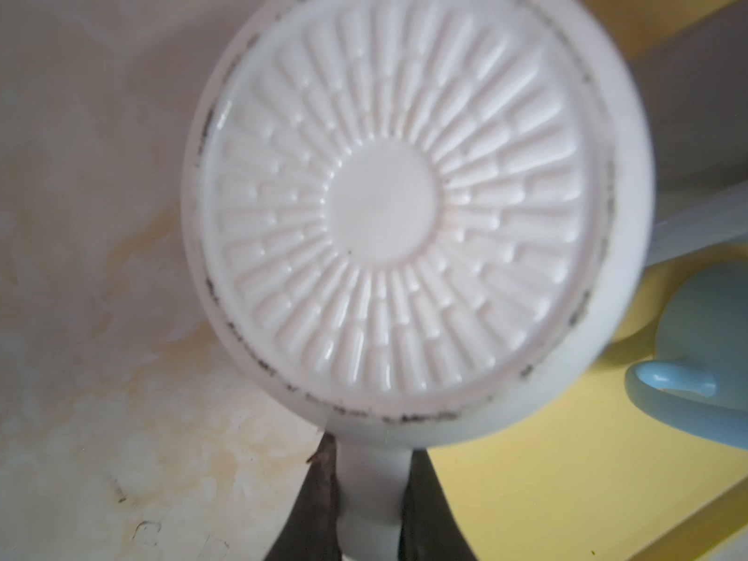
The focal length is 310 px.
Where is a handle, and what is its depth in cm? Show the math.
Pixel: (375, 480)
Edges: (339, 499), (401, 507)
Apparent span = √((401 - 339)² + (507 - 499)²) = 63 px
Actual span ≈ 1.4 cm
Depth = focal length · actual span / apparent span = 310 · 1.4 / 63 = 6.9 cm
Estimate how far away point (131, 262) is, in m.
0.145
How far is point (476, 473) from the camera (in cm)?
16.4
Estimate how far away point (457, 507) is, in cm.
16.5
